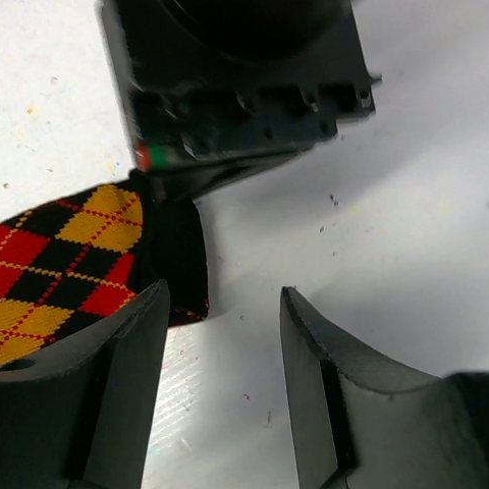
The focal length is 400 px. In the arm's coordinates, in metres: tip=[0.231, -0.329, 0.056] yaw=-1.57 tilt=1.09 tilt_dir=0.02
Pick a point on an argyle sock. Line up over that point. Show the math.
Argyle sock: pixel (7, 289)
Where the gripper would land: (231, 303)
Offset right in the picture ≈ -0.108 m
Offset up in the picture ≈ 0.004 m
Picture right, in the arm's axes = (cos(yaw), sin(yaw)) = (cos(-1.57), sin(-1.57)) = (0.001, -1.000)
Picture up, in the arm's axes = (-sin(yaw), cos(yaw)) = (1.000, 0.001)
Move = offset right * picture right + offset up * picture up = -0.108 * (0.001, -1.000) + 0.004 * (1.000, 0.001) = (0.004, 0.108) m
Target = tip + move = (0.231, -0.329) + (0.004, 0.108) = (0.235, -0.221) m
Length of the move = sqrt(0.004^2 + 0.108^2) = 0.108 m
Lined up before the move (within 0.02 m)? 0.108 >= 0.02, so no
